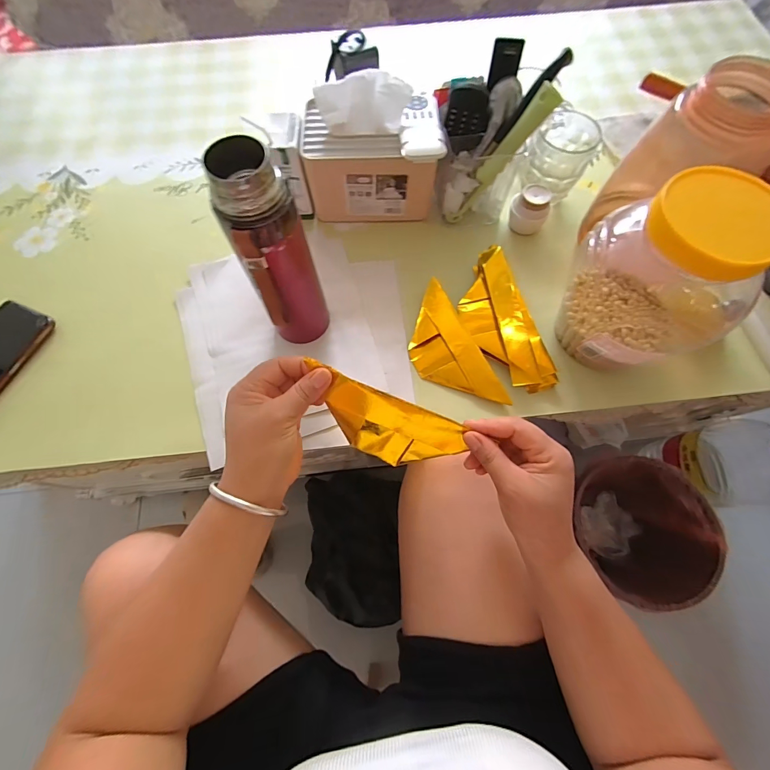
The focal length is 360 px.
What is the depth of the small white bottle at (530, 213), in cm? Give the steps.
Edges: (530, 184), (530, 235)
Real span: about 6.9 cm
Span in the image = 235 - 184 = 51 px
Distance from the camera = focal length * real span / span in the image = 360 * 6.9 / 51 = 48.7 cm
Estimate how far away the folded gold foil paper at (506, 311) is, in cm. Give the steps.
Edges: (480, 255), (541, 391)
Real span: about 18.1 cm
Span in the image = sqrt((541 - 480)^2 + (391 - 255)^2) = 149 px
Distance from the camera = focal length * real span / span in the image = 360 * 18.1 / 149 = 43.7 cm
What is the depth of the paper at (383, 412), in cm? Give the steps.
Edges: (303, 361), (464, 431)
Real span: about 16.1 cm
Span in the image = sqrt((464 - 303)^2 + (431 - 361)^2) = 176 px
Distance from the camera = focal length * real span / span in the image = 360 * 16.1 / 176 = 32.9 cm
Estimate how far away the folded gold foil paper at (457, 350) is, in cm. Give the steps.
Edges: (431, 279), (510, 405)
Real span: about 17.7 cm
Span in the image = sqrt((510 - 431)^2 + (405 - 279)^2) = 149 px
Distance from the camera = focal length * real span / span in the image = 360 * 17.7 / 149 = 42.8 cm
